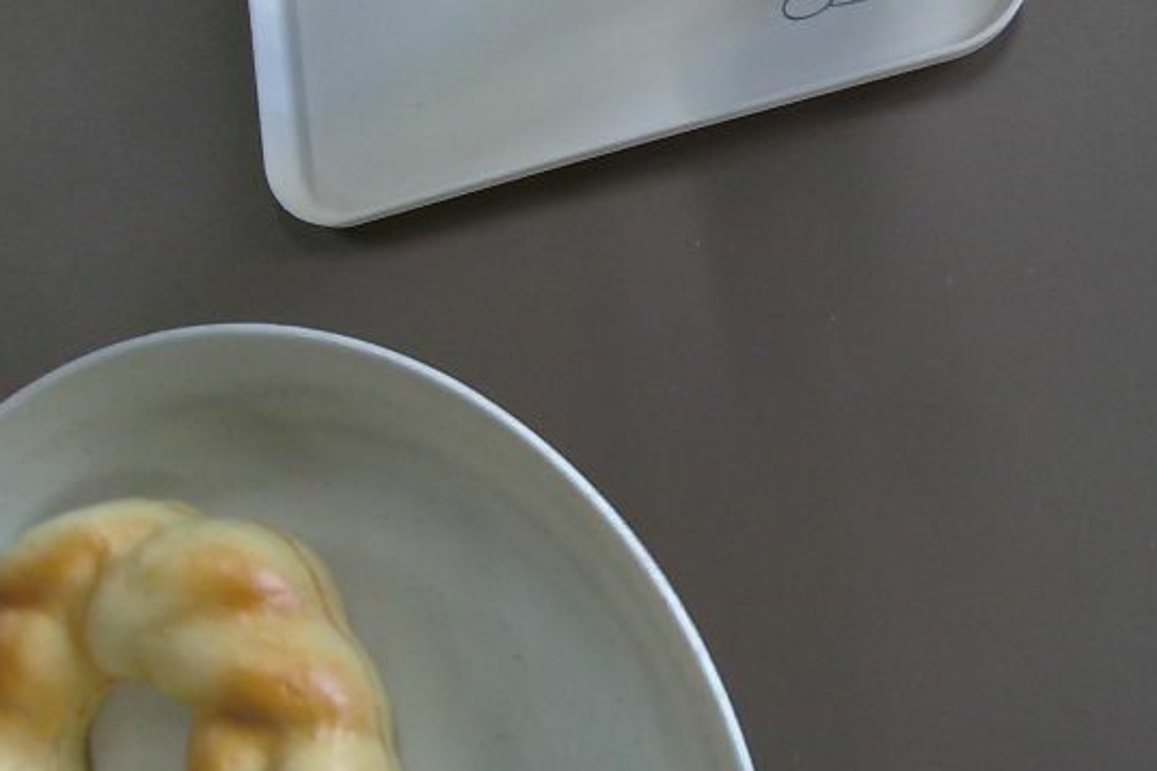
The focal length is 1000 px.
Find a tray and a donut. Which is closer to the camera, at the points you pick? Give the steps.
Tray: at (469, 33), depth ~ 40.9 cm
Donut: at (175, 599), depth ~ 17.7 cm
Compare the depths: 17.7 < 40.9
Answer: donut
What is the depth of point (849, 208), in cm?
36.1
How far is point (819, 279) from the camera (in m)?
0.360
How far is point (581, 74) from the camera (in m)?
0.393
